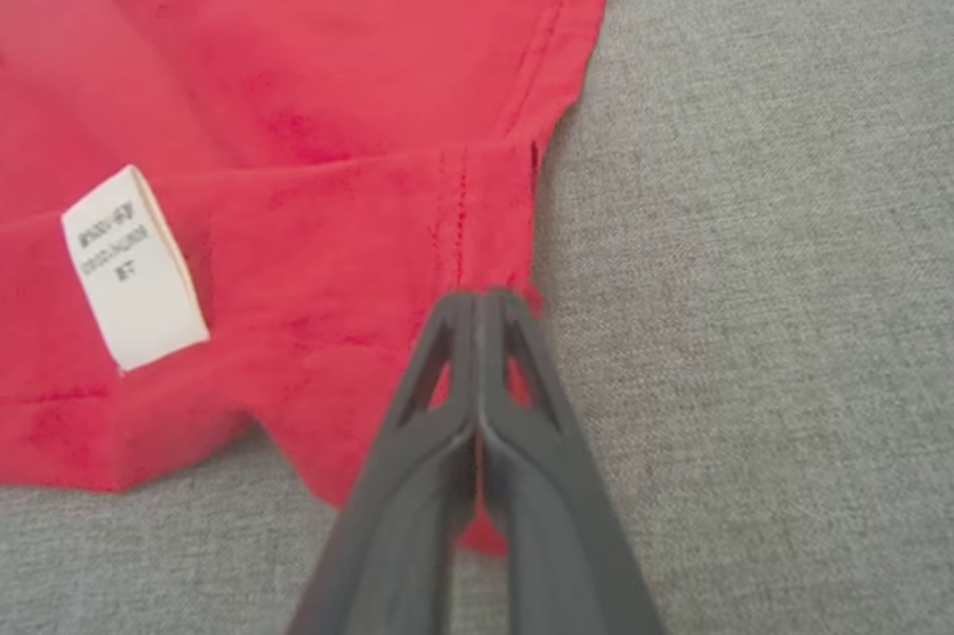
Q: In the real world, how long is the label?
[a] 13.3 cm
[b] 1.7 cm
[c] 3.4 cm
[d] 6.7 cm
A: c
